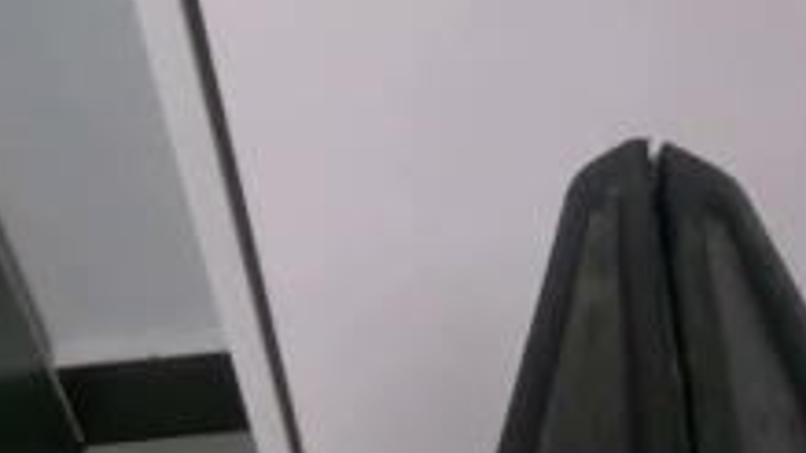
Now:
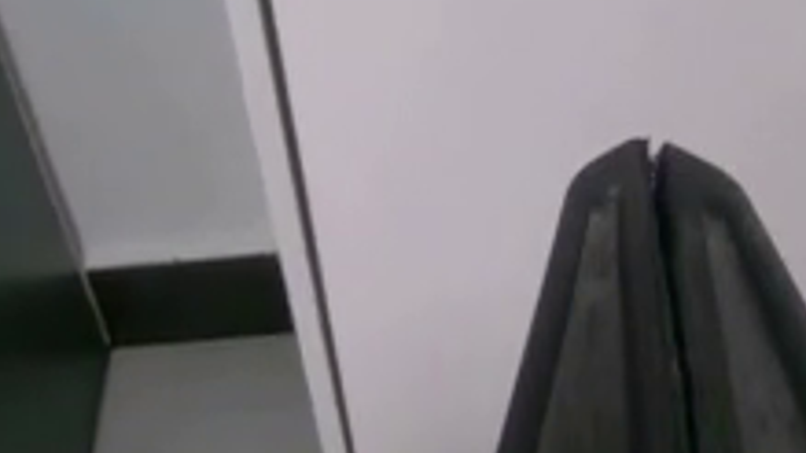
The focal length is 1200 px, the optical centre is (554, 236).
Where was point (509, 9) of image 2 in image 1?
[537, 185]
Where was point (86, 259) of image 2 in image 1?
[55, 356]
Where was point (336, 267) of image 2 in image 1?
out of view
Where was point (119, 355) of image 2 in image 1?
out of view
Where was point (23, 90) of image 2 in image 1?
out of view
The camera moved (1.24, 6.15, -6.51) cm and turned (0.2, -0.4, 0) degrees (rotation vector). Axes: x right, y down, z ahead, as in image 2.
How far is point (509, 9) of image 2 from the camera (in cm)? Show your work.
In image 1: (537, 185)
Lens distortion: small
With the camera's turn undone = (537, 185) rotated by (-0.2, 0.4, 0) degrees = (545, 189)
Disparity in y = 189 − 9 = 180 px
Pixels from centre = 189 − 236 = -47 px
Depth = (focal length × move down − pixels from centre × move ahead) ÷ disparity = (1200 × 6.15 − (-47) × (-6.51)) ÷ 180 = (7380 − 305.97) ÷ 180 = 7074.03 ÷ 180 = 39.3 cm
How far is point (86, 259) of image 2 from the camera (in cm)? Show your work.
In image 1: (55, 356)
Lens distortion: small
With the camera's turn undone = (55, 356) rotated by (-0.2, 0.4, 0) degrees = (65, 360)
Disparity in y = 360 − 259 = 101 px
Pixels from centre = 360 − 236 = 124 px
Depth = (focal length × move down − pixels from centre × move ahead) ÷ disparity = (1200 × 6.15 − 124 × (-6.51)) ÷ 101 = (7380 − (-807.24)) ÷ 101 = 8187.24 ÷ 101 = 81.1 cm
